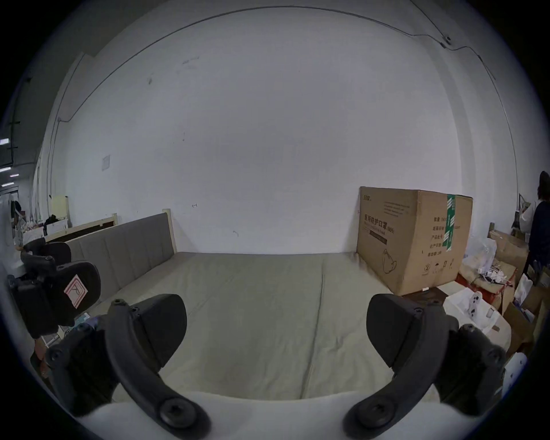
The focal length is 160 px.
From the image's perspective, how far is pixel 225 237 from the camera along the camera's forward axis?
1217mm

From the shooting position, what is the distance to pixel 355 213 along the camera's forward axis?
111.3 cm

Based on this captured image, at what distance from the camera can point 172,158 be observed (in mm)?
1122

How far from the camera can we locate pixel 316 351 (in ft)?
1.274

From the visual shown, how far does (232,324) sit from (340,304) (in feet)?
1.476

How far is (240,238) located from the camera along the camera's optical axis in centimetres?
121.2

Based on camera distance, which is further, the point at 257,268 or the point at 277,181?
the point at 277,181

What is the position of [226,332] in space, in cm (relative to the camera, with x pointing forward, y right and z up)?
(47.4, -17.3, -40.0)

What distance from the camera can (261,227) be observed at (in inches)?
46.57

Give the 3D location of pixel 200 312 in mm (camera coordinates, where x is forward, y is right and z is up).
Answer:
(568, -314, -386)

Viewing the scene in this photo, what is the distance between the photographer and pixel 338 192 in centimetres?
109.3

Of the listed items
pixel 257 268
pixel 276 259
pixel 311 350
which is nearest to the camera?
pixel 311 350

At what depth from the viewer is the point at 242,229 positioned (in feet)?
3.927

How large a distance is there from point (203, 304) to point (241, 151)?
0.984m

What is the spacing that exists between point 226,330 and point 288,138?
1.150 metres

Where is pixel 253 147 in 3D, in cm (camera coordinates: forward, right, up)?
(107.1, -15.1, 51.8)

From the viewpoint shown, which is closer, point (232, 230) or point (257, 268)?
point (257, 268)

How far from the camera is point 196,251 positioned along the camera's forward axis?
49.75 inches

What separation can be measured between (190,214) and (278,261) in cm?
78.4

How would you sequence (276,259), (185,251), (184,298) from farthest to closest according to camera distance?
(185,251), (276,259), (184,298)

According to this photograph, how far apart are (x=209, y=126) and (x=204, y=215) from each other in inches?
27.42

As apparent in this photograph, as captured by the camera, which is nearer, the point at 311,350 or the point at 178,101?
the point at 311,350

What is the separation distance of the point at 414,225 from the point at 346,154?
0.719m
